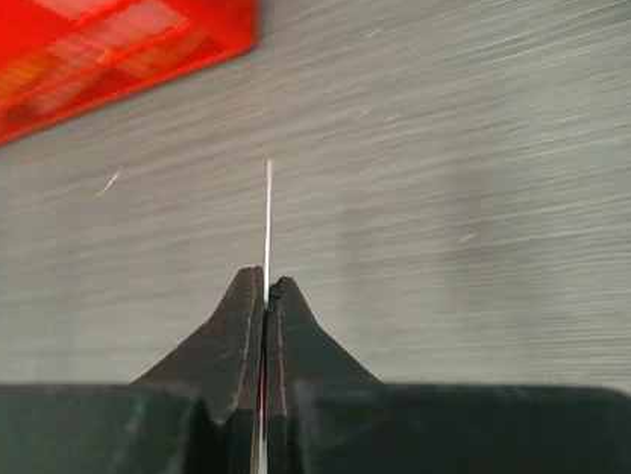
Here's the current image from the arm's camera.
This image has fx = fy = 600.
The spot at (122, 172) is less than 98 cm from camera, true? yes
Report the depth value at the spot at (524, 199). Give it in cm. 32.6
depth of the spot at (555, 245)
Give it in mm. 314
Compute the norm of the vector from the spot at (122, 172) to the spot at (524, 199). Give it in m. 0.325
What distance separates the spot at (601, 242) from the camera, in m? 0.304
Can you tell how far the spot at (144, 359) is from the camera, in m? 0.443
